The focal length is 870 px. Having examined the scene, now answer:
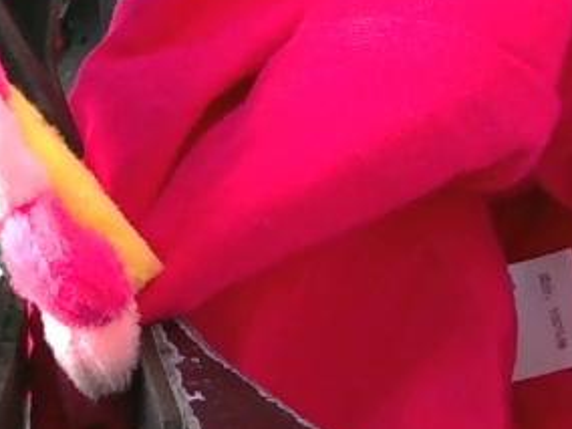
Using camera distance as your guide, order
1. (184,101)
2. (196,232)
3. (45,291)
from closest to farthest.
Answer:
(45,291) → (196,232) → (184,101)

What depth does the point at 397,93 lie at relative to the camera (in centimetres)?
13.7

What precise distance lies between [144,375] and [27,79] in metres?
0.054

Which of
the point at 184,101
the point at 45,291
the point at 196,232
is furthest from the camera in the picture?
the point at 184,101

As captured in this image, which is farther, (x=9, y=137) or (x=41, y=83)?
(x=41, y=83)

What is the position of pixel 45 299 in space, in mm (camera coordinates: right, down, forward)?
(-30, 11, 105)

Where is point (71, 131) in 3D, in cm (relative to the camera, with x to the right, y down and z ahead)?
(-3.6, -1.4, 14.3)

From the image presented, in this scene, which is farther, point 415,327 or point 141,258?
point 415,327

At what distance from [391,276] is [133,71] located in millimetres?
60

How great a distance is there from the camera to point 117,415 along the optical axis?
0.387ft

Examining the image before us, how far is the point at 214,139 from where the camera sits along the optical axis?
150 mm

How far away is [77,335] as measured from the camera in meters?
0.107

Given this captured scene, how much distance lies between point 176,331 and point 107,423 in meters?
0.016

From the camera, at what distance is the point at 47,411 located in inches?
4.61

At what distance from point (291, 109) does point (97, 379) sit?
0.053 metres

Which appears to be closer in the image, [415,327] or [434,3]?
[434,3]

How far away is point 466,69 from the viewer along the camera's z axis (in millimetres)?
138

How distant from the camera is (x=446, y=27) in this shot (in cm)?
14.1

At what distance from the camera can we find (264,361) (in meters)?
0.145

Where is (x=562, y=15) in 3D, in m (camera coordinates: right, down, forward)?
(0.041, -0.031, 0.144)

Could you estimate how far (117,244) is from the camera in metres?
0.116

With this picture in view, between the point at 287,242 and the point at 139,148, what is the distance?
0.113 feet
